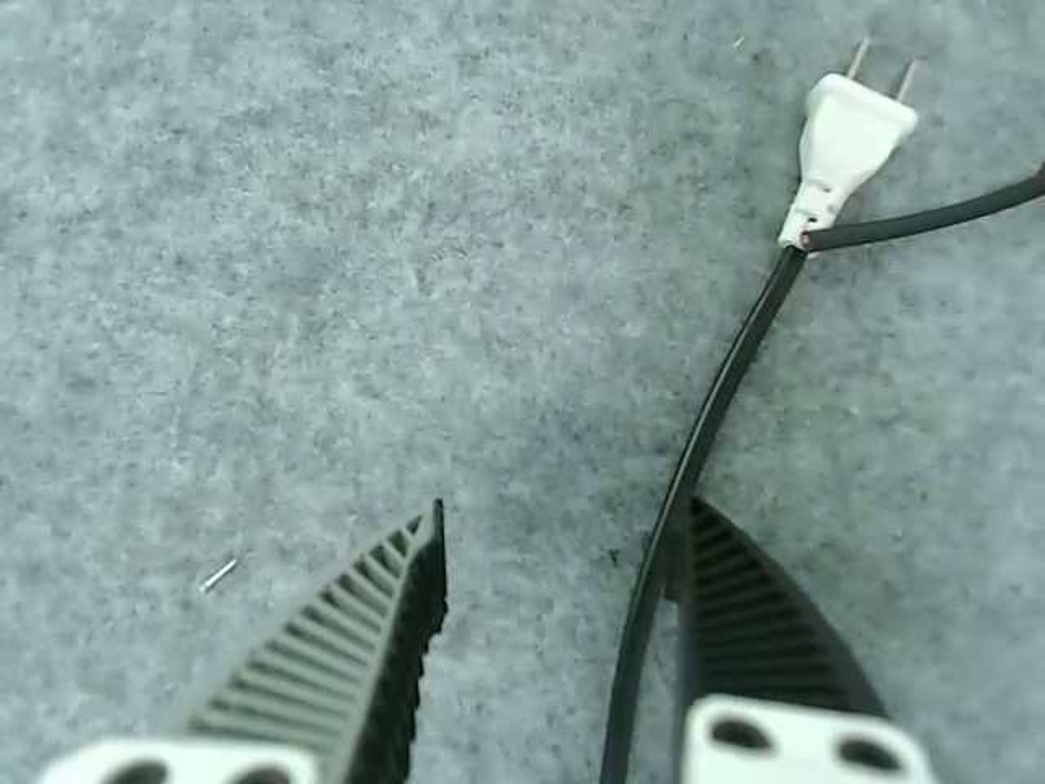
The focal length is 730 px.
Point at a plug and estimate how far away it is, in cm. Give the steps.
Pixel: (854, 129)
Edges: (806, 118), (872, 174)
Size in pixels = sqrt((872 - 806)**2 + (174 - 118)**2) = 87 px
Physical size ~ 2.0 cm
Distance from the camera = focal length * physical size / size in pixels = 730 * 2.0 / 87 = 16.8 cm
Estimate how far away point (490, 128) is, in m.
0.177
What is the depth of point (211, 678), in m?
0.160
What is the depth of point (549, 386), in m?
0.169
